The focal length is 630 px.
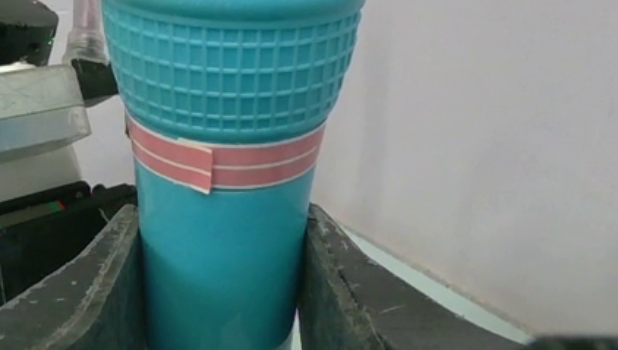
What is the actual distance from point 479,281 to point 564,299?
0.107m

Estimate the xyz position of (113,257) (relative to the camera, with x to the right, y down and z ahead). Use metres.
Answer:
(-0.034, 0.014, 0.105)

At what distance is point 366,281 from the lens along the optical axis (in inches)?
3.87

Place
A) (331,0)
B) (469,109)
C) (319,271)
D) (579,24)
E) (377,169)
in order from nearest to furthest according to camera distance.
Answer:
(331,0)
(319,271)
(579,24)
(469,109)
(377,169)

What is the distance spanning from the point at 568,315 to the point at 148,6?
0.714 m

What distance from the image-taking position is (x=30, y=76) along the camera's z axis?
7.24 inches

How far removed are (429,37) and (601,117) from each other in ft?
0.698

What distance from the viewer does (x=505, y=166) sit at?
2.384ft

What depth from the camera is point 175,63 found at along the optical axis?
0.303 ft

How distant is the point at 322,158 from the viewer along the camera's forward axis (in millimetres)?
971

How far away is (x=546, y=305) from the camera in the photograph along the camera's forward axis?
73.2 cm

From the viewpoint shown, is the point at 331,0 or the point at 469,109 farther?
the point at 469,109

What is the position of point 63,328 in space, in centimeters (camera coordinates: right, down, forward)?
(-3.0, 1.9, 7.5)

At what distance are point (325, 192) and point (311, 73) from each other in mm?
885

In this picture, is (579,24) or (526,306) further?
(526,306)

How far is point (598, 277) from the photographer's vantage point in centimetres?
67.9

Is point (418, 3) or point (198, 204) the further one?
point (418, 3)

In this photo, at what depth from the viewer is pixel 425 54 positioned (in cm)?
77.1

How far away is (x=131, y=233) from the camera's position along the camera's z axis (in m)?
0.118

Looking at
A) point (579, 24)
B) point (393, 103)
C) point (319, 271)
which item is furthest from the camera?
point (393, 103)

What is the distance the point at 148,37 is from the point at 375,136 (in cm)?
78.6

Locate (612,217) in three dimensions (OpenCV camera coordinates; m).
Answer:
(0.290, 0.040, 0.652)
